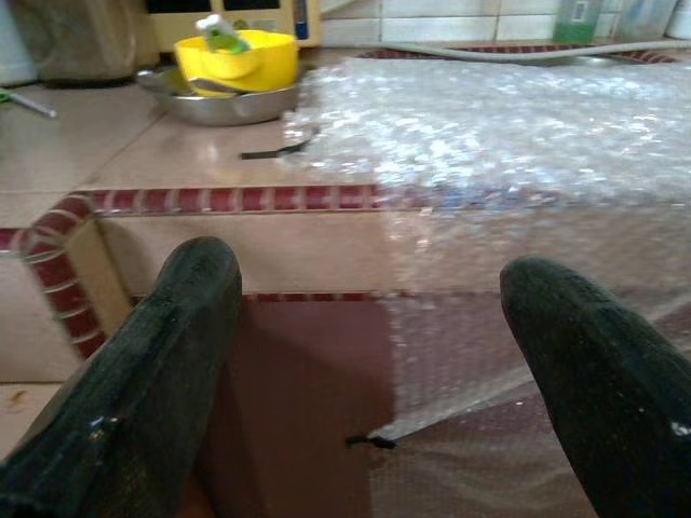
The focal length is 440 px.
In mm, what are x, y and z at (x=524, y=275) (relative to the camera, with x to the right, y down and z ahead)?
(39, 4, 96)

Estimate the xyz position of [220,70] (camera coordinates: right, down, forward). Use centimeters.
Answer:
(-10.0, -14.6, 33.8)

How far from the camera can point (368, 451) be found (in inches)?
18.85

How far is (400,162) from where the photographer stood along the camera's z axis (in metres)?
0.252

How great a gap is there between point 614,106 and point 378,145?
0.167 m

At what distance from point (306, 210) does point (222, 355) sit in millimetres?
174

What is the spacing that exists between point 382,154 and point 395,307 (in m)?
0.101

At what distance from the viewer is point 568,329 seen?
7.6cm

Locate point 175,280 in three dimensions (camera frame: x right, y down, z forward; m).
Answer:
(-0.033, 0.004, 0.082)

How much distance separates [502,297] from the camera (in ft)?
0.348

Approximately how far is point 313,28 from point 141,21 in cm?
21.0

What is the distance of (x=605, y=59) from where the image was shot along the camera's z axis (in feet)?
2.057

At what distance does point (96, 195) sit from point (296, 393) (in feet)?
0.763

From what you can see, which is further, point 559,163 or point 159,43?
point 159,43

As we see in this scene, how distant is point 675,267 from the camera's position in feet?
0.849

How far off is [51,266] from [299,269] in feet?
0.459

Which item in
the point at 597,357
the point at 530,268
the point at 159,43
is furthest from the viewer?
the point at 159,43

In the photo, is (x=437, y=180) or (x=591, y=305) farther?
(x=437, y=180)

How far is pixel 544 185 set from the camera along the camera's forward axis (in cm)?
24.5

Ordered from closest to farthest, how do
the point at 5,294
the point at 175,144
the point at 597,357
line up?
the point at 597,357 → the point at 5,294 → the point at 175,144

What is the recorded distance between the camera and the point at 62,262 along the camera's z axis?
24.6cm

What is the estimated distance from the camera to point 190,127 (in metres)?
0.373
